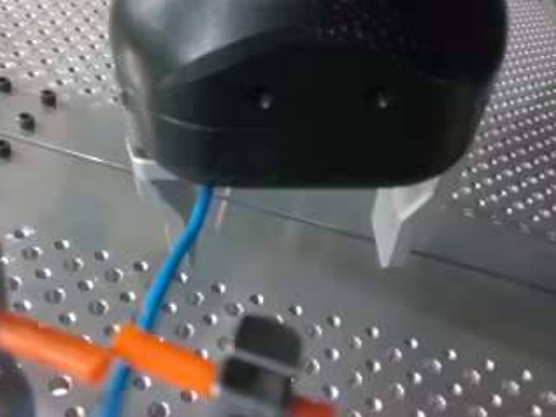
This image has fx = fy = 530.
real distance the point at (x=270, y=230) to the point at (x=85, y=49) ... 9 inches
distance camera to the point at (x=507, y=303) ... 12 inches
the point at (x=507, y=303) → the point at (x=46, y=239) length ... 10 inches
